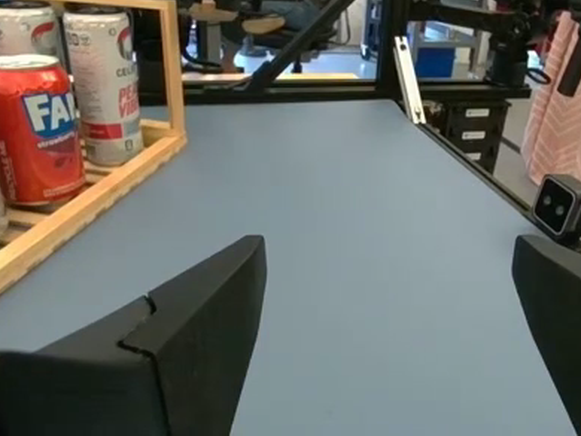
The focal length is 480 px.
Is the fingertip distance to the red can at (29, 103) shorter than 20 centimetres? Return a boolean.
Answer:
false
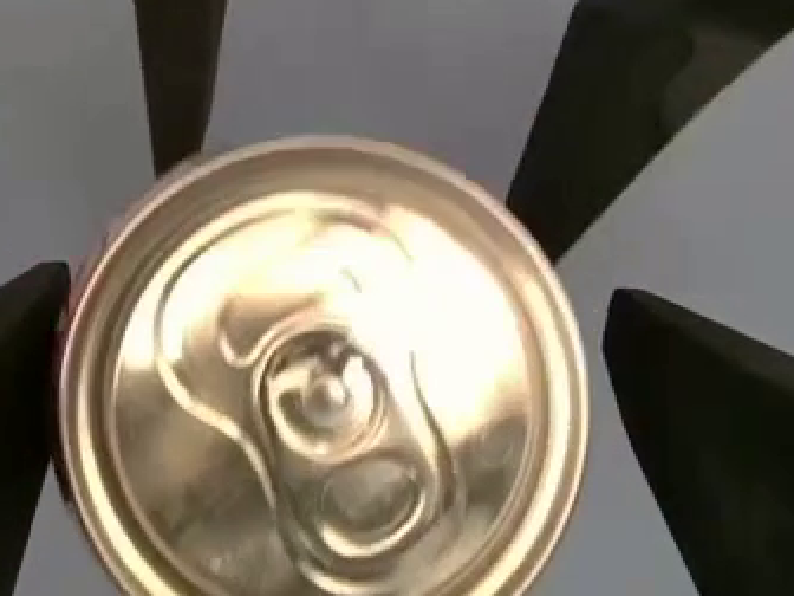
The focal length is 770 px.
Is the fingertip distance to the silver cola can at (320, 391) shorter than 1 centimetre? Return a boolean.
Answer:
false
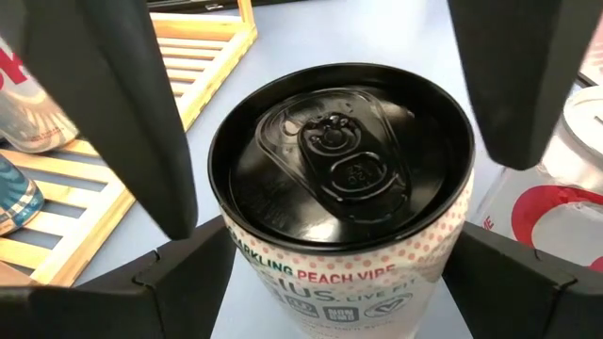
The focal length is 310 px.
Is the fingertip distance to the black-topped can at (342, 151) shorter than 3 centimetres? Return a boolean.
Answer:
false
